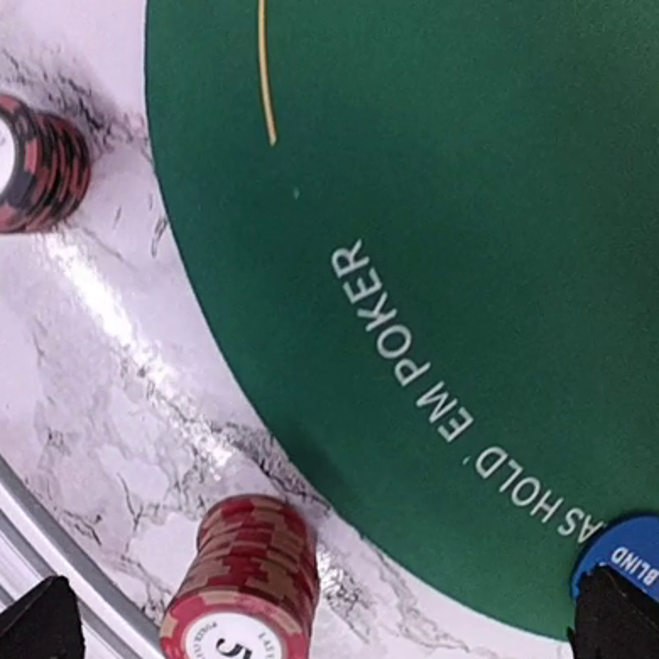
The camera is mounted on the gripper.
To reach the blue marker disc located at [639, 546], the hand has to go right.
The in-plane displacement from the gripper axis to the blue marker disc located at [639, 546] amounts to 11.8 centimetres to the right and 7.1 centimetres down.
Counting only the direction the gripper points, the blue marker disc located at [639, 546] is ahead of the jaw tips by 6.9 centimetres.
